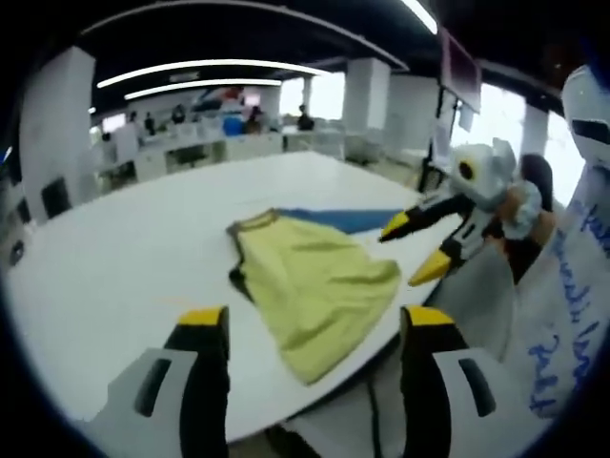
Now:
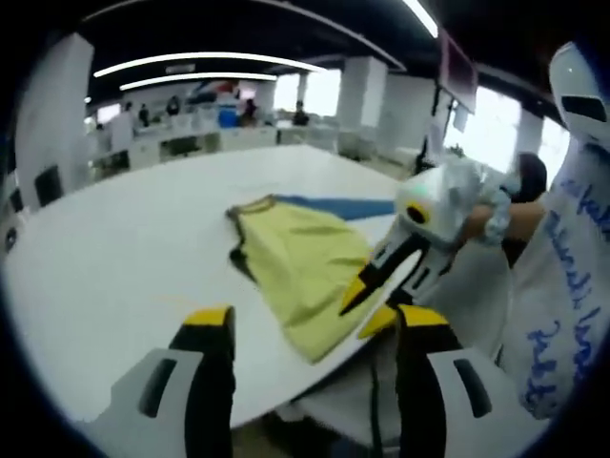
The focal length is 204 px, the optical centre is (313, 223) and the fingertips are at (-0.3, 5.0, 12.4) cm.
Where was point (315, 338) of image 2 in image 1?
[311, 360]
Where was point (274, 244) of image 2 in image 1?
[274, 263]
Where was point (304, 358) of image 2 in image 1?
[300, 381]
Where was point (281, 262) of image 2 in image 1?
[280, 282]
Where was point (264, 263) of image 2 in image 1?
[263, 282]
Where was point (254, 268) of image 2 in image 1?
[253, 288]
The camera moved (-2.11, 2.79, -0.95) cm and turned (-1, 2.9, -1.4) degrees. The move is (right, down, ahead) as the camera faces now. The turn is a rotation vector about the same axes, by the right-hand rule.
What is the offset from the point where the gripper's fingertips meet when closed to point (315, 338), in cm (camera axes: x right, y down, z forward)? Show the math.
Same point in image 1: (311, 360)
Lens distortion: noticeable, but triangulation still works here
Without the rotation = (311, 360) rotated by (1, -2.9, 1.4) degrees = (297, 355)
Shift in x = 297 - 315 = -18 px
Pixels from centre = 297 - 313 = -16 px
Depth = (focal length × move right - pixels from centre × move ahead) / shift = (204 × (-2.11) - (-16) × (-0.95)) / (-18) = (-430.44 - 15.2) / (-18) = -445.64 / (-18) = 24.8 cm
Right of the camera ≈ 0.2 cm
Down from the camera ≈ 15.7 cm
Offset = (right, down, depth) - fingertips = (0.2, 15.7, 24.8) - (-0.3, 5.0, 12.4) = (0.5, 10.7, 12.4) cm
Is that point where the fingertips would close? no
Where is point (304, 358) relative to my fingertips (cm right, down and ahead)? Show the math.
Same point in image 1: (300, 381)
Lens distortion: too large to triangulate
Estimated depth ≈ 22.5 cm
Right of the camera ≈ -1.1 cm
Down from the camera ≈ 17.7 cm
Offset = (right, down, depth) - fingertips = (-1.1, 17.7, 22.5) - (-0.3, 5.0, 12.4) = (-0.8, 12.7, 10.1) cm
Is that point where the fingertips would close? no
